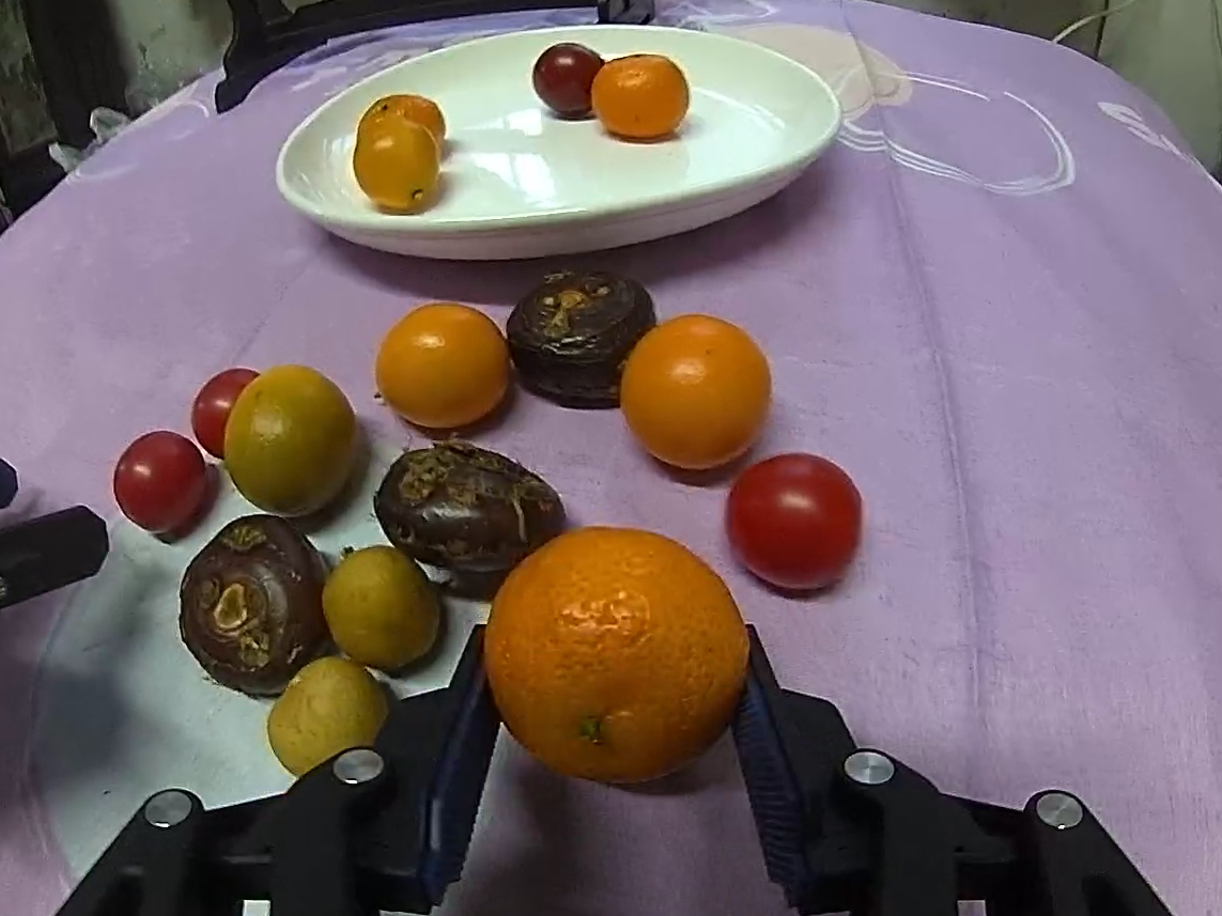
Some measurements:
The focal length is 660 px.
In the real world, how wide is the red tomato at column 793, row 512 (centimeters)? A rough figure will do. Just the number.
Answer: 3
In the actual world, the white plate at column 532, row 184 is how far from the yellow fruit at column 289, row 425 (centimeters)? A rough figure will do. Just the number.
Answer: 16
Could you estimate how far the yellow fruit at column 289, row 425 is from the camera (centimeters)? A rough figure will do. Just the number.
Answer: 15
